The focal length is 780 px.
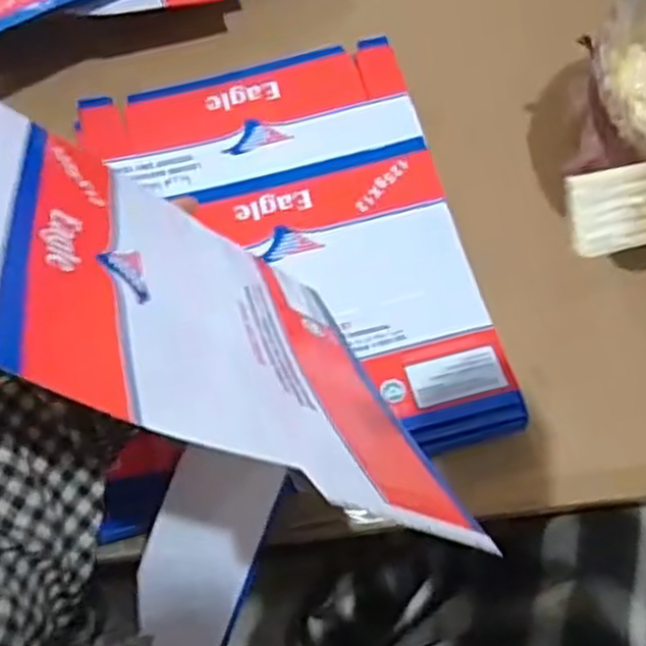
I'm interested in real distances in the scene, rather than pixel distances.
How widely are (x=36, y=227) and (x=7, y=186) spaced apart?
27mm

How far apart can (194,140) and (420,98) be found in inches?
7.13

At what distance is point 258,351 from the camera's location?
0.370 m

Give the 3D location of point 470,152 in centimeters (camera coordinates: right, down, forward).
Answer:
(10.8, -12.7, 58.9)

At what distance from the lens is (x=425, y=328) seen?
1.667 feet

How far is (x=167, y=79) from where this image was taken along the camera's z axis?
57.7 cm

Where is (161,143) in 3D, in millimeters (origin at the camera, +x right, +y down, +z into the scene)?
(-117, -130, 556)

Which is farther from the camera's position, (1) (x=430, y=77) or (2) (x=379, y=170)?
(1) (x=430, y=77)

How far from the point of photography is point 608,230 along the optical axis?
0.200 metres

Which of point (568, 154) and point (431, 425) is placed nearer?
point (431, 425)

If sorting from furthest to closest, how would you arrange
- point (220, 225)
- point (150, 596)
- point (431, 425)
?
point (220, 225) > point (431, 425) > point (150, 596)

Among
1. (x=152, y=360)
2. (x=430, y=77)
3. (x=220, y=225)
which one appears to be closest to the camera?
(x=152, y=360)

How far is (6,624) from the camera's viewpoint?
27.2 cm

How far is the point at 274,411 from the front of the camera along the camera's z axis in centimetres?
31.7

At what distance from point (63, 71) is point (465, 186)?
12.11 inches

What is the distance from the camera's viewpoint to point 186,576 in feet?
1.338

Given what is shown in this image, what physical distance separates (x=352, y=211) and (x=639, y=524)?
293 mm

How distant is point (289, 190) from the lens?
1.810 ft

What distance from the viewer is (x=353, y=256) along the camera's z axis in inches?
21.04

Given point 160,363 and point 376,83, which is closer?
point 160,363

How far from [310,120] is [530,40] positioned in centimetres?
19.5

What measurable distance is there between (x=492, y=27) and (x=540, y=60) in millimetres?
47

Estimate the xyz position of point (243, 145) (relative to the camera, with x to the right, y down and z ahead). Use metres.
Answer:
(-0.059, -0.128, 0.560)
